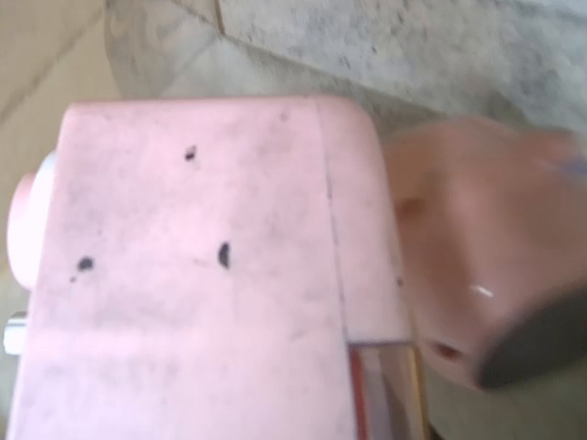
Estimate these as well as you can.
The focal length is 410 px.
Query: Quick one: depth of the pink pencil sharpener located at [186, 307]?
Result: About 64mm
Query: Range to the spot at [224, 124]?
Result: About 75mm
Query: How far from the camera would you say the spot at [60, 147] is?
Result: About 70mm
Query: camera to the spot at [373, 430] distance pls
Result: About 65mm
Query: How far is the spot at [209, 187] located from the pink pencil sharpener located at [186, 307]?
Result: About 19mm
Query: camera to the spot at [108, 127] distance pls
Result: About 72mm
Query: For this photo, is the spot at [289, 61] or the spot at [209, 187] closer to the camera?
Result: The spot at [209, 187]
